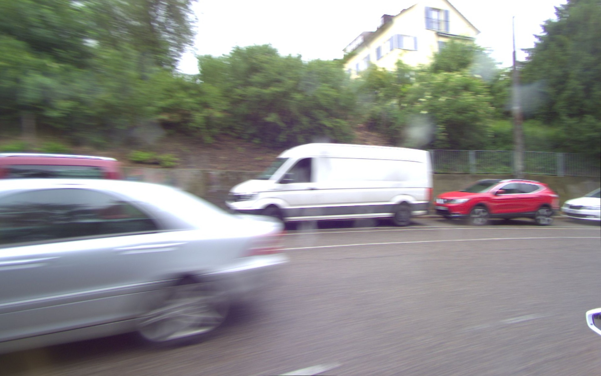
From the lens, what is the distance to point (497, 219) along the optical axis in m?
11.7

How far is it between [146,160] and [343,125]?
9.39 meters

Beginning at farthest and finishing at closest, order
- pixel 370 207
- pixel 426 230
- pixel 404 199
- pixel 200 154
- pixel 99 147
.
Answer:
pixel 200 154, pixel 99 147, pixel 404 199, pixel 370 207, pixel 426 230

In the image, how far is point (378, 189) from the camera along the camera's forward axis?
9.80 meters

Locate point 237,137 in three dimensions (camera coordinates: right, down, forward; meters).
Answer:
(-3.28, -2.56, 15.49)

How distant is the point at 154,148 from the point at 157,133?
1.48 meters

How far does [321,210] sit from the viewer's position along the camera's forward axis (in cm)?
911

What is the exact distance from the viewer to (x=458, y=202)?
10.8 m

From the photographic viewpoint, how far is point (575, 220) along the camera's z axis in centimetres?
1179

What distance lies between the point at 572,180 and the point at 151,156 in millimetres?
20131

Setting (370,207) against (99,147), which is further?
(99,147)

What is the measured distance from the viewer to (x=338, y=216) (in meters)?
9.37

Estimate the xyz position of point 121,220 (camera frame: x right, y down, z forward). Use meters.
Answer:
(-1.48, 0.23, 2.52)

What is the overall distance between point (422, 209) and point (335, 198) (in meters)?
3.39

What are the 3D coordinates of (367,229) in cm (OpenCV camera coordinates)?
(189, 111, 903)

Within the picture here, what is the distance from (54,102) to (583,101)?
22.7 metres

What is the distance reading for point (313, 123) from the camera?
14920 millimetres

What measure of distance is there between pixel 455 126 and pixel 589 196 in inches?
312

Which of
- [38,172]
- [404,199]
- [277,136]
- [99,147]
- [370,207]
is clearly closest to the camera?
[38,172]

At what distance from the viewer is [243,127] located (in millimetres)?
15542

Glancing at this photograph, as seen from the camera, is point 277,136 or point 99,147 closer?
point 99,147

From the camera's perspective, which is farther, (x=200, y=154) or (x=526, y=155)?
(x=526, y=155)

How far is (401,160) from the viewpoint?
10236 millimetres
